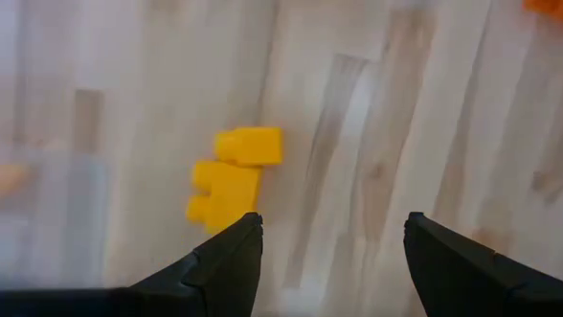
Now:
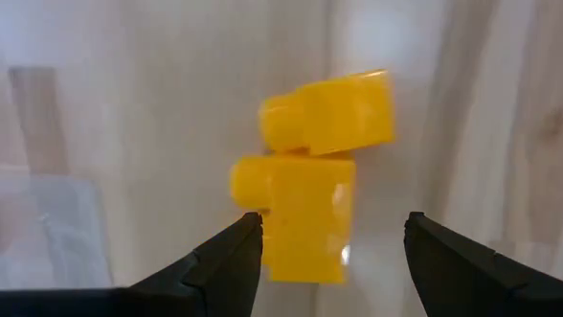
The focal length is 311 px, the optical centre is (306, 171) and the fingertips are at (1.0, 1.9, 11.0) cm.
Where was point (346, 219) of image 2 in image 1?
[251, 202]
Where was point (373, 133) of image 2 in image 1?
[269, 158]
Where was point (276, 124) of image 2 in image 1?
[222, 146]
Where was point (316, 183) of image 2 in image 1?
[237, 180]
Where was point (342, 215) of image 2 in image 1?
[249, 199]
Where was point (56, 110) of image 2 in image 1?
[98, 117]
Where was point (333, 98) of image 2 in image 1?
[252, 138]
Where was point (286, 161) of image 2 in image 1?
[224, 166]
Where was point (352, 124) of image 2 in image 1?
[259, 152]
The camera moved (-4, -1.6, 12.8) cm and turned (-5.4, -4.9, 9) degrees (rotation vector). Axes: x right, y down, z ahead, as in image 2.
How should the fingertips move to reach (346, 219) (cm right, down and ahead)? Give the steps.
Match in image 1: (251, 202)
Lens distortion: small
Corrected for the turn = (251, 202) rotated by (5.4, 4.9, -9) degrees = (281, 179)
Disparity in x = 281 - 346 = -65 px
Pixels from centre = 281 - 306 = -25 px
Depth = (focal length * move right - pixels from centre * move ahead) / disparity = (311 * (-4) - (-25) * 12.8) / (-65) = (-1244 - (-320)) / (-65) = -924 / (-65) = 14.2 cm
Right of the camera = (x - centre x) * depth / focal length = (346 - 306) * 14.2 / 311 = 1.8 cm
Down from the camera = (y - centre y) * depth / focal length = (219 - 171) * 14.2 / 311 = 2.2 cm
Offset = (right, down, depth) - fingertips = (1.8, 2.2, 14.2) - (1.0, 1.9, 11.0) = (0.8, 0.3, 3.2) cm
Between the fingers? no
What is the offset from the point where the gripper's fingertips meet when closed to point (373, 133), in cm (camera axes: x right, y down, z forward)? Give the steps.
Match in image 1: (269, 158)
Lens distortion: small
Corrected for the turn = (269, 158) rotated by (5.4, 4.9, -9) degrees = (292, 133)
Disparity in x = 292 - 373 = -81 px
Pixels from centre = 292 - 306 = -14 px
Depth = (focal length * move right - pixels from centre * move ahead) / disparity = (311 * (-4) - (-14) * 12.8) / (-81) = (-1244 - (-179.2)) / (-81) = -1064.8 / (-81) = 13.1 cm
Right of the camera = (x - centre x) * depth / focal length = (373 - 306) * 13.1 / 311 = 2.8 cm
Down from the camera = (y - centre y) * depth / focal length = (133 - 171) * 13.1 / 311 = -1.6 cm
Offset = (right, down, depth) - fingertips = (2.8, -1.6, 13.1) - (1.0, 1.9, 11.0) = (1.8, -3.5, 2.1) cm
Between the fingers? no
